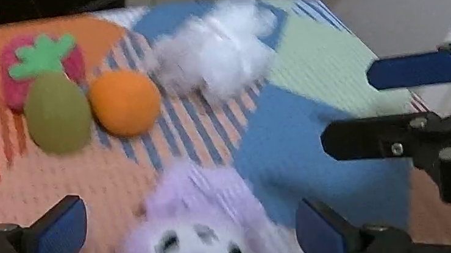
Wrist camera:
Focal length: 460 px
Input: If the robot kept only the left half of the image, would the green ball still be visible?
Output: Yes
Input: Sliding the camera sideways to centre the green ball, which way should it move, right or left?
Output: Left
